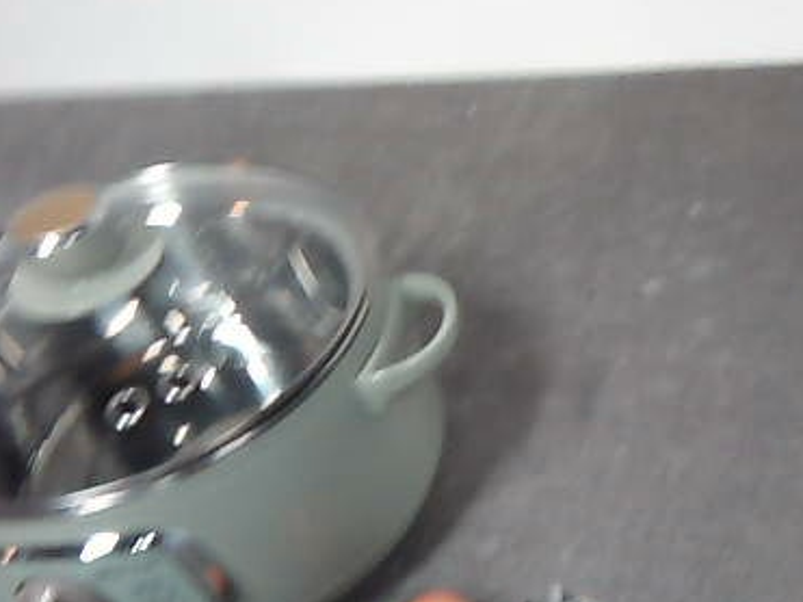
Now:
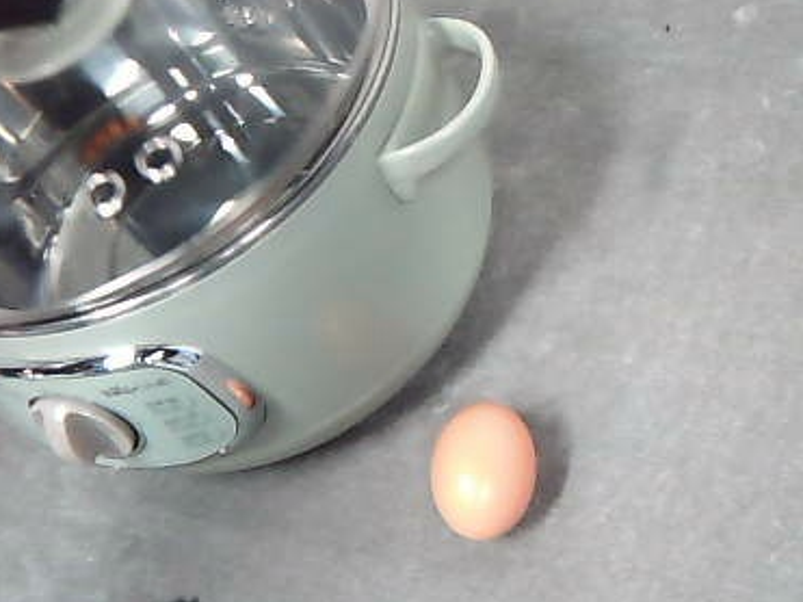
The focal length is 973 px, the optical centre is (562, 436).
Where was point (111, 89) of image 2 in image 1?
[113, 326]
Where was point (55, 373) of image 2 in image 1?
[45, 556]
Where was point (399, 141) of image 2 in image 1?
[374, 367]
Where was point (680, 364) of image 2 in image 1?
[611, 562]
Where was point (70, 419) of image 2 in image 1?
[55, 601]
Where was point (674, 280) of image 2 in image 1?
[603, 491]
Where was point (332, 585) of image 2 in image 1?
out of view
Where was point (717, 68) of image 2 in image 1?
[634, 325]
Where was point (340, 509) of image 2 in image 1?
out of view
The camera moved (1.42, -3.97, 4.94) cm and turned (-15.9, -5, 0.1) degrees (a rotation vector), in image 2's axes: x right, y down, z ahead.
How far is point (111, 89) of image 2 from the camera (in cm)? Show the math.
Match in image 1: (113, 326)
Lens distortion: small
Corrected for the turn = (113, 326) rotated by (15.9, 5, -0.1) degrees = (184, 46)
Shift in x = 184 - 111 = 73 px
Pixels from centre = 184 - 562 = -378 px
Depth = (focal length * move right - pixels from centre * move ahead) / shift = (973 * 1.42 - (-378) * 4.94) / 73 = (1381.66 - (-1867.32)) / 73 = 3248.98 / 73 = 44.5 cm
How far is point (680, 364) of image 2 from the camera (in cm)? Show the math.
Match in image 1: (611, 562)
Lens distortion: small
Corrected for the turn = (611, 562) rotated by (15.9, 5, -0.1) degrees = (698, 290)
Shift in y = 290 - 364 = -74 px
Pixels from centre = 290 - 436 = -146 px
Depth = (focal length * move down - pixels from centre * move ahead) / shift = (973 * (-3.97) - (-146) * 4.94) / (-74) = (-3862.81 - (-721.24)) / (-74) = -3141.57 / (-74) = 42.5 cm
